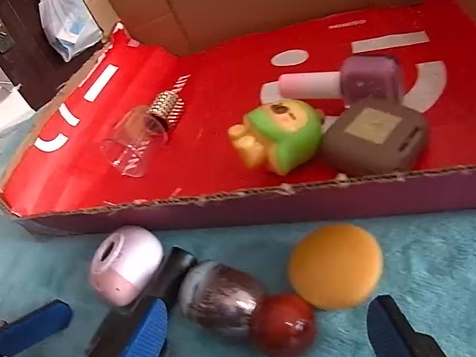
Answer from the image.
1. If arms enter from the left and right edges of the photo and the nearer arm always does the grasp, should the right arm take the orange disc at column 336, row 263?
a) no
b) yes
b) yes
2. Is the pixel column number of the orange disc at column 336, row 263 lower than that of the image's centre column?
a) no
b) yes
a) no
